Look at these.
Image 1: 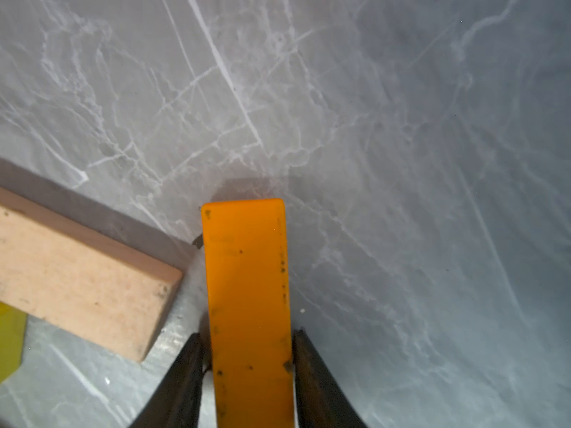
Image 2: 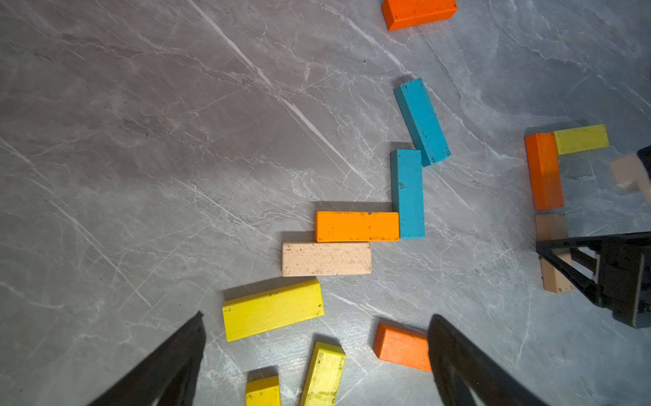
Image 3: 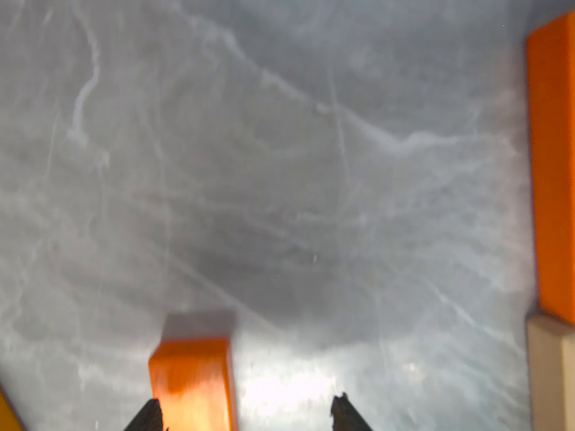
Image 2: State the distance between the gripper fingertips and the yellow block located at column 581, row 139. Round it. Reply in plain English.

The yellow block located at column 581, row 139 is 0.41 m away.

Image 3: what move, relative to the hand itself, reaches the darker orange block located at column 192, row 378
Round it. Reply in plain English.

0.02 m left, 0.00 m up and 0.01 m forward, relative to the hand.

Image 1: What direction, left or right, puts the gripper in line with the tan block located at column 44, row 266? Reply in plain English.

Left, judging by the image.

